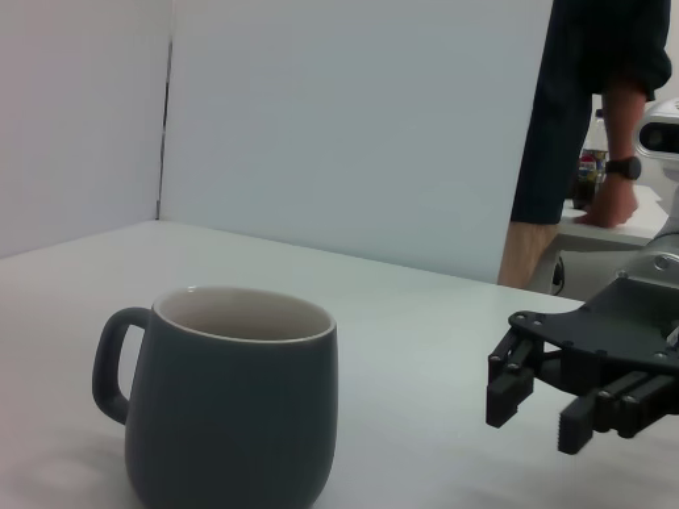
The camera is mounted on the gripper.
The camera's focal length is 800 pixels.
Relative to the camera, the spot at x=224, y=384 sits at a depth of 0.323 metres.
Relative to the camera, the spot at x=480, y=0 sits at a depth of 0.820 metres.
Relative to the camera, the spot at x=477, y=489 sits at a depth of 0.412 metres.
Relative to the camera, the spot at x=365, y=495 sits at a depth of 0.391 metres.
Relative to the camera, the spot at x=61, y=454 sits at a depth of 0.392 metres.
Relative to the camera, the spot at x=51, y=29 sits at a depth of 0.711 metres.
